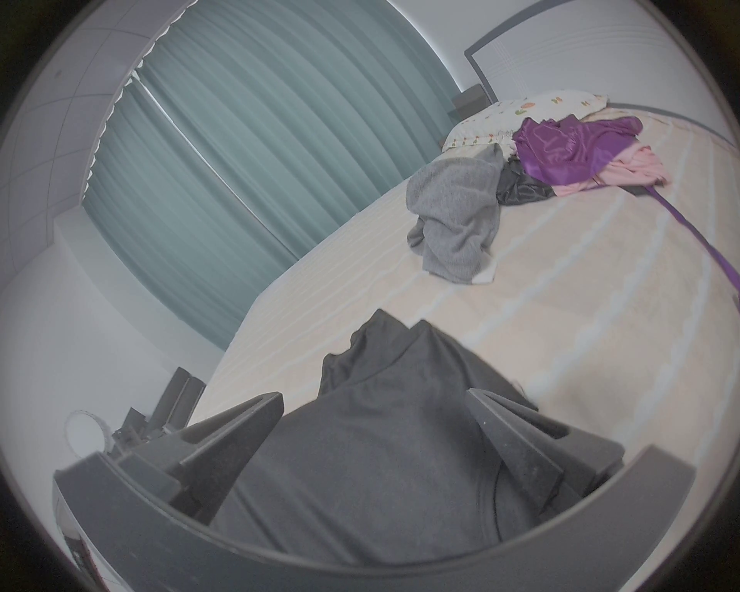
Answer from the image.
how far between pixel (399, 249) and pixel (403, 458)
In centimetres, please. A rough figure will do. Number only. 38
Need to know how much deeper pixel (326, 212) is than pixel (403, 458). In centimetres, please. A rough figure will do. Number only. 121
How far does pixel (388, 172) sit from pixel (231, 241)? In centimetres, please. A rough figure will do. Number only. 134
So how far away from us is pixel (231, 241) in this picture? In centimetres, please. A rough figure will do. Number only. 141
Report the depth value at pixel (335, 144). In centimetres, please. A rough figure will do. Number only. 111
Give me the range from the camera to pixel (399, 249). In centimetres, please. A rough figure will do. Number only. 43
